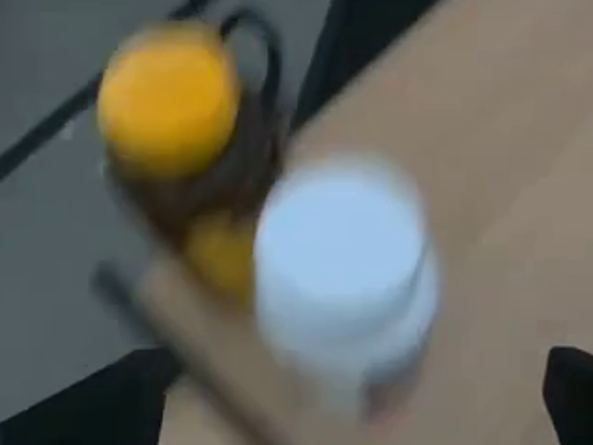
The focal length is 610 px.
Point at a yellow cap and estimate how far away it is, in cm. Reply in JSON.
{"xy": [171, 79], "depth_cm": 20.7}
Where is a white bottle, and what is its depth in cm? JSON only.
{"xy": [345, 249], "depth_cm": 18.1}
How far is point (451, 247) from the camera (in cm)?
31.8
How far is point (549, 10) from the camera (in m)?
0.367
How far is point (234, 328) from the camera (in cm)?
31.4
